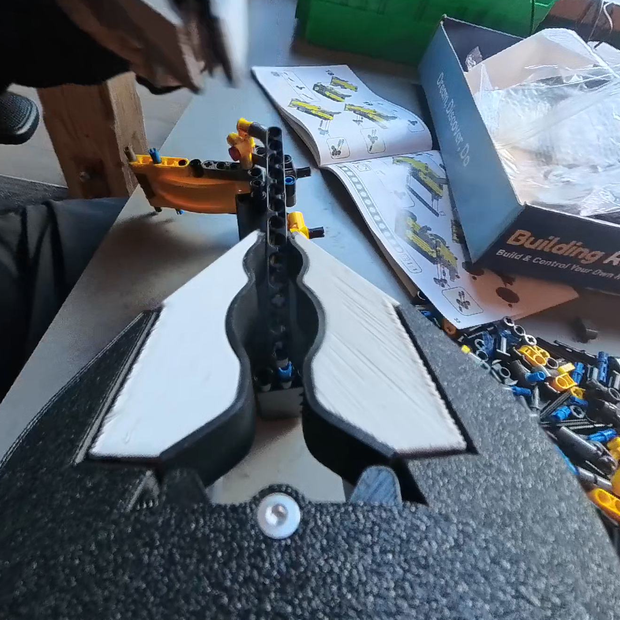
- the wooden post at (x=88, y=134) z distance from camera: 87.8 cm.
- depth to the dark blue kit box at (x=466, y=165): 30.4 cm.
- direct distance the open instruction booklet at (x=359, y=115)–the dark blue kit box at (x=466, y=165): 12.0 cm.
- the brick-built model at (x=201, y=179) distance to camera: 20.1 cm.
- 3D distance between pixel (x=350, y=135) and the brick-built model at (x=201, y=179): 18.6 cm.
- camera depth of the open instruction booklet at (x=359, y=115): 35.8 cm.
